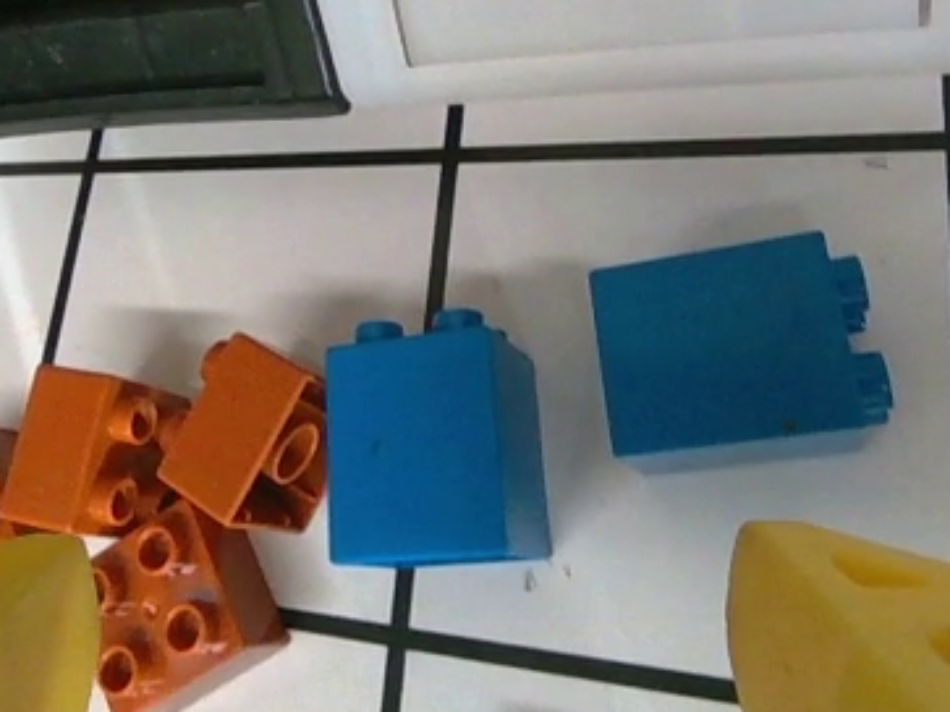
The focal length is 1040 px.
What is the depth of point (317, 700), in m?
0.201
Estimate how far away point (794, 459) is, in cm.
18.3
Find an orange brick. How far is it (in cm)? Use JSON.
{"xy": [242, 430], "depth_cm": 19.2}
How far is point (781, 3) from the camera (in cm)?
17.3
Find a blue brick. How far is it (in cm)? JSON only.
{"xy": [438, 443], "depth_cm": 17.6}
